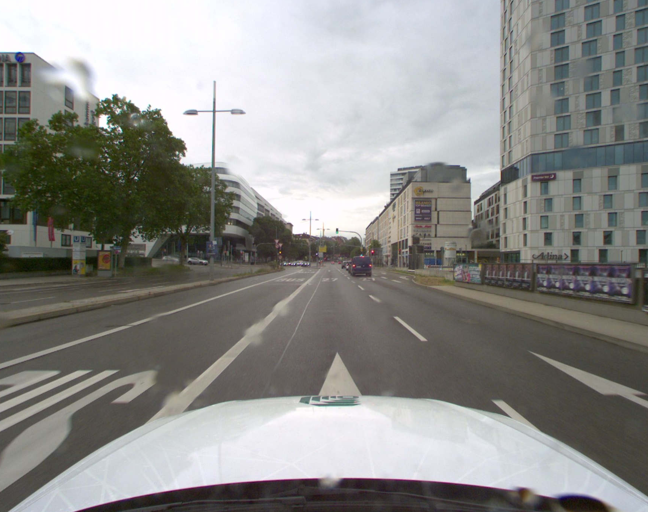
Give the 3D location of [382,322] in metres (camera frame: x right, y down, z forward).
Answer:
(1.45, 1.65, 9.02)

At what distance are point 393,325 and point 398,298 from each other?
19.2 feet

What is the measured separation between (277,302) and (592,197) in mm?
64517

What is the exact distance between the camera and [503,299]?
1256cm

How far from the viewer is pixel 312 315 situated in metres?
10.3

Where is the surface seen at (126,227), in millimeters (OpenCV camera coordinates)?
(-19135, -2667, 35143)

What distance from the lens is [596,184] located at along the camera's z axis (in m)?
58.2

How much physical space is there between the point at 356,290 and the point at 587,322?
36.2 feet

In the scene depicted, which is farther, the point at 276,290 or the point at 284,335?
the point at 276,290

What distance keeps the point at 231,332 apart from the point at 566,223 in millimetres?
67407

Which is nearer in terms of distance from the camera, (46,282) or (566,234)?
(46,282)

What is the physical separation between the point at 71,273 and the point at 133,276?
7.14 meters

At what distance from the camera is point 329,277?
31912 mm

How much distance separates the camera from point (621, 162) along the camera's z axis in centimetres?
5668

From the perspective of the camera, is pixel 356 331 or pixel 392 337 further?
pixel 356 331

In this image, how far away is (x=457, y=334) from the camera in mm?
7623

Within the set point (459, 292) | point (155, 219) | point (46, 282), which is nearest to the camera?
point (459, 292)

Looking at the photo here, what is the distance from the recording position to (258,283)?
957 inches

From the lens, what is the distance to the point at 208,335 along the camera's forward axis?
25.5 feet

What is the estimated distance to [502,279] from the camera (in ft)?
45.4

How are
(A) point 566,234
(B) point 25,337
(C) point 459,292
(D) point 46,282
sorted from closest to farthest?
1. (B) point 25,337
2. (C) point 459,292
3. (D) point 46,282
4. (A) point 566,234

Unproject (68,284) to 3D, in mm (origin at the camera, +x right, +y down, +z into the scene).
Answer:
(-18897, 2109, 26816)

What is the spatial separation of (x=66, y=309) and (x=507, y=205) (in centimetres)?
7617
